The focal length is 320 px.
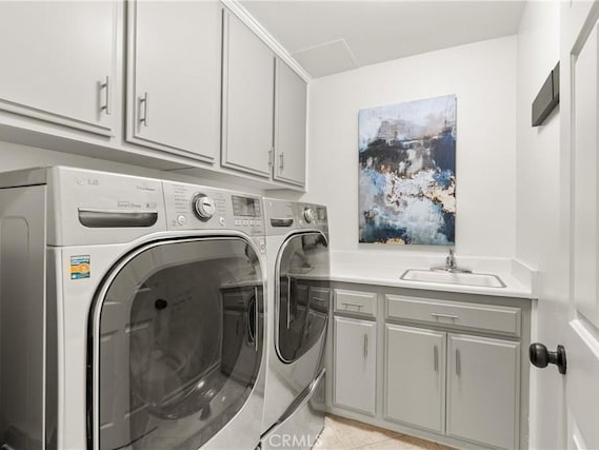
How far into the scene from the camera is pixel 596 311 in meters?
0.56

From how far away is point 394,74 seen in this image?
2.30 m

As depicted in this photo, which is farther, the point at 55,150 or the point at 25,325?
the point at 55,150

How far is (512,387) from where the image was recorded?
5.02 ft

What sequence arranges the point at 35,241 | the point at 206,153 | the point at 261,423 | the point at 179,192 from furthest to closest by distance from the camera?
the point at 206,153 → the point at 261,423 → the point at 179,192 → the point at 35,241

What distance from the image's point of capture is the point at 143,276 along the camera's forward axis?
716 millimetres

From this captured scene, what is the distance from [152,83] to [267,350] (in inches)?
44.7

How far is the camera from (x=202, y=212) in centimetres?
87

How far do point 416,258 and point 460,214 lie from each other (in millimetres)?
413

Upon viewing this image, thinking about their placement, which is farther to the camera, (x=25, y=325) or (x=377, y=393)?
(x=377, y=393)

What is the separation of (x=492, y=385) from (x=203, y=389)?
144 centimetres

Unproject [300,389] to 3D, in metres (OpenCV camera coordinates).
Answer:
(0.01, 0.78, 1.50)

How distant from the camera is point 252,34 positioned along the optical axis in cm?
186

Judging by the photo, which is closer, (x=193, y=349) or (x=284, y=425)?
(x=193, y=349)

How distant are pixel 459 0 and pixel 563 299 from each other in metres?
1.68

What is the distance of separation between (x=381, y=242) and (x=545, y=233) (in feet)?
3.53

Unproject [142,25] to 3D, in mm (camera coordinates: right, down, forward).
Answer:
(-599, -760, 1213)

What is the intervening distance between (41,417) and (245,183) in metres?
1.71

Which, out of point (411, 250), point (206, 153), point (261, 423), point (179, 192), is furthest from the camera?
point (411, 250)

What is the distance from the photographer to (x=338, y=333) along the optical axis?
192cm

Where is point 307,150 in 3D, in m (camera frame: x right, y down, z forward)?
(0.07, -0.61, 2.59)

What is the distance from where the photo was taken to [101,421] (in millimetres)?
643

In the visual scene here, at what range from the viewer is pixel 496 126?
2034mm
